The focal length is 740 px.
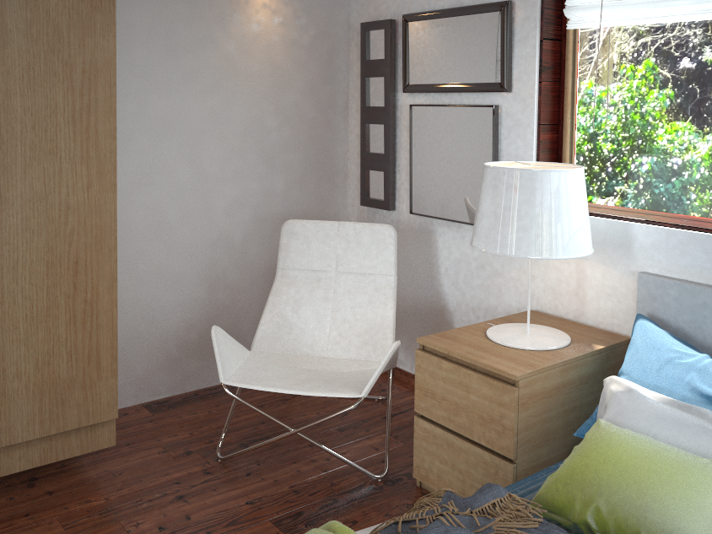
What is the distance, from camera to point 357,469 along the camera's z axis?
2.68 meters

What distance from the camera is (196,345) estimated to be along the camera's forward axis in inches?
134

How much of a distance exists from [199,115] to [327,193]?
808mm

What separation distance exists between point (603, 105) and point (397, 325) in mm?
1448

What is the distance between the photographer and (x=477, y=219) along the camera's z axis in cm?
246

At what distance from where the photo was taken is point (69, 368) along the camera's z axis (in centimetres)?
245

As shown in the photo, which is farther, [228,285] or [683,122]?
[228,285]

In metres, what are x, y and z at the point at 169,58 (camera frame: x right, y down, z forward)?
(-0.80, -0.89, 3.05)

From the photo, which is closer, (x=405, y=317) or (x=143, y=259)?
(x=143, y=259)

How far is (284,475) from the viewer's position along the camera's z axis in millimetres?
2716

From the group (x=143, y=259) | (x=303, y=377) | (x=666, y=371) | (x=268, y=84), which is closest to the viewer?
(x=666, y=371)

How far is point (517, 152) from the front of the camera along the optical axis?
9.47 feet

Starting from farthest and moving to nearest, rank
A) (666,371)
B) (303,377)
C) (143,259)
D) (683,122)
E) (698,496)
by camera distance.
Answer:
(143,259) > (303,377) > (683,122) > (666,371) > (698,496)

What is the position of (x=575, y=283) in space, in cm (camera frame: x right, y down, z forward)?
(81, 5, 277)

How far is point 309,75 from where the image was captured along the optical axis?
11.5 ft

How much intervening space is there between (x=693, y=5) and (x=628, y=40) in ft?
0.92

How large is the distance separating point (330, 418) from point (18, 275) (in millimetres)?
1102

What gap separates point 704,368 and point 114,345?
6.02ft

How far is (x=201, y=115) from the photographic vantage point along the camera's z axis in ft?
10.5

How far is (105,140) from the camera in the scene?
237 centimetres

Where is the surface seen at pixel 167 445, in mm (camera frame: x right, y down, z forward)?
(-715, 663, 2924)

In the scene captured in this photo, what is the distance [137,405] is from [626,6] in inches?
99.8

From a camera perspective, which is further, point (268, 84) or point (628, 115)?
point (268, 84)
